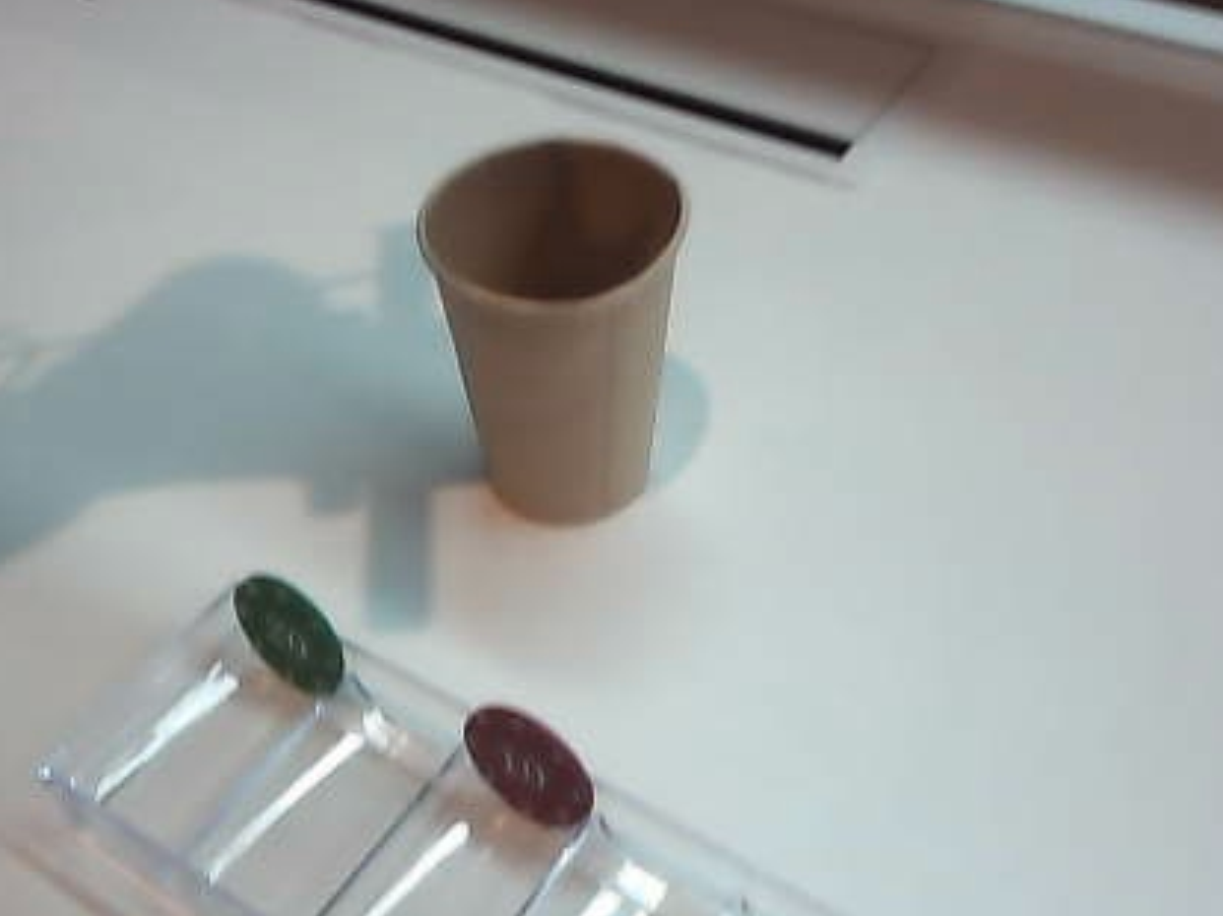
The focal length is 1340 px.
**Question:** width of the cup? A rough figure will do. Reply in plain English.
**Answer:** Somewhere near 0.06 m.

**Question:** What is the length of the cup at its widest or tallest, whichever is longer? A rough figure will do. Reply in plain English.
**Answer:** 0.11 m.

